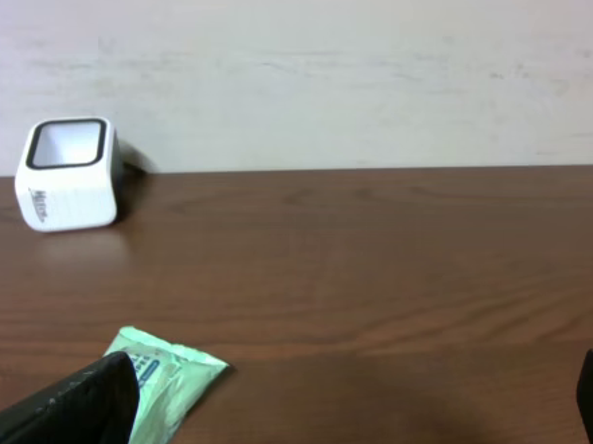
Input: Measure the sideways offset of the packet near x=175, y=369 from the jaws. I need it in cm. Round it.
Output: 11 to the left
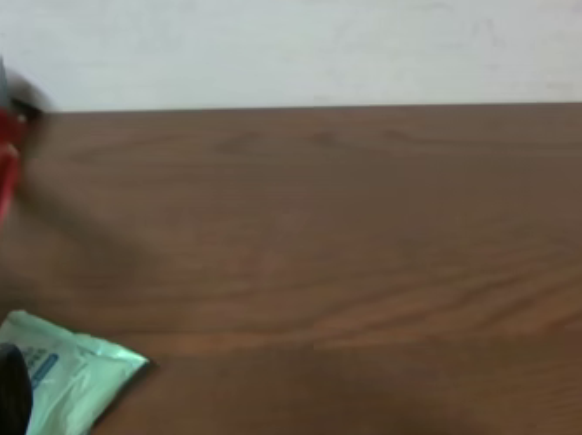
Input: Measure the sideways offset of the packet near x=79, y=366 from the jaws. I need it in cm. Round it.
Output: 12 to the left
